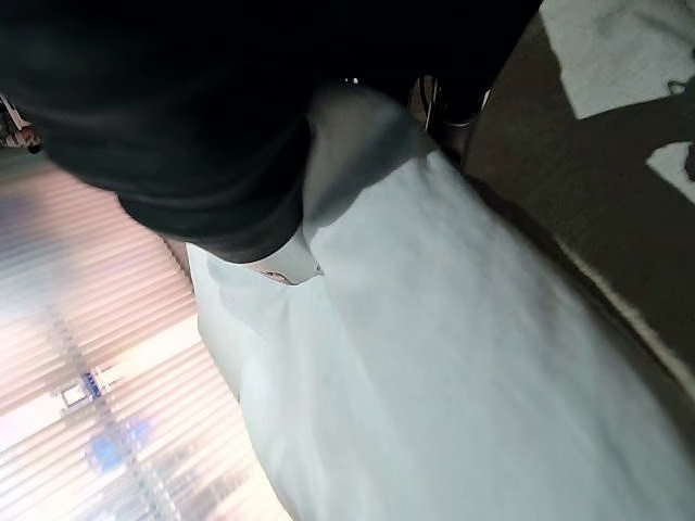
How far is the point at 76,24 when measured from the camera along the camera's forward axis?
8.1 centimetres

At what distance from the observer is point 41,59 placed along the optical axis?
8.5cm

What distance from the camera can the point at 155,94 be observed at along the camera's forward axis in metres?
0.098

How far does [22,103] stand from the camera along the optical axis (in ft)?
0.324

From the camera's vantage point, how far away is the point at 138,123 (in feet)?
0.341

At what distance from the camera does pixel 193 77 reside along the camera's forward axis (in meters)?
0.100

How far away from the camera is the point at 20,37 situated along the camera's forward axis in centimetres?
8.1

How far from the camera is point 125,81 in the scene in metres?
0.092
